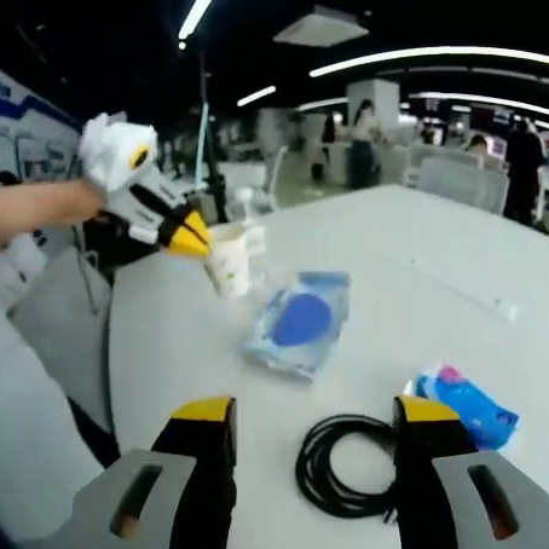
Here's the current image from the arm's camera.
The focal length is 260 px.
1. Is the paper cup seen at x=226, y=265 more than 0.07 metres in width? (Y/N)
N
2. The spot occupied by the blue packet seen at x=299, y=325 is where the paper cup seen at x=226, y=265 needs to end up; what move in the camera's left/right, up/down and forward/back directions gets it there? I need it in m.
0.087 metres to the right, 0.083 metres down, 0.059 metres forward
